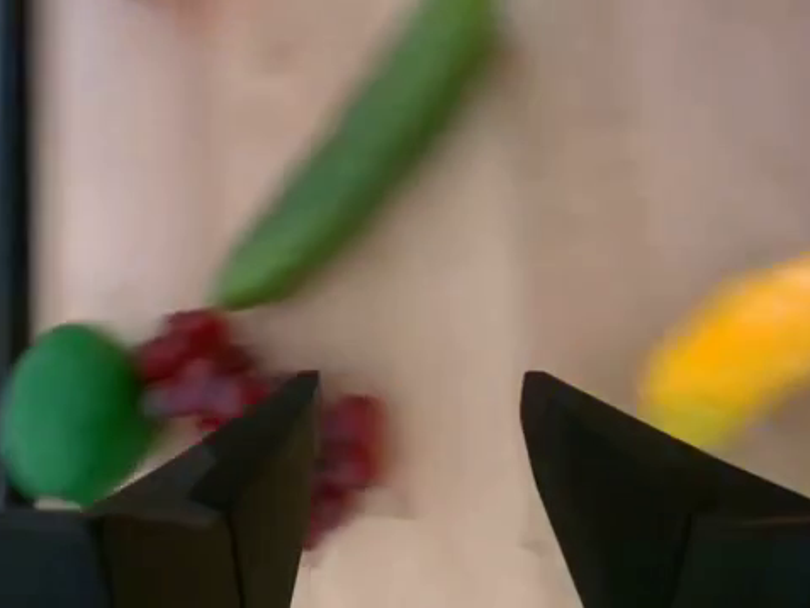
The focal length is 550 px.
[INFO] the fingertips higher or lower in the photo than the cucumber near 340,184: lower
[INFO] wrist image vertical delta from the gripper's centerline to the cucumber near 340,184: up: 2.9 cm
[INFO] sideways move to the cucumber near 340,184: left: 2.1 cm
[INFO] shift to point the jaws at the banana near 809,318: right: 10.2 cm, up: 0.5 cm
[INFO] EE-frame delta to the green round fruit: left: 13.8 cm, down: 7.6 cm, forward: 10.9 cm
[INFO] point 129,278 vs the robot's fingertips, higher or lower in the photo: higher
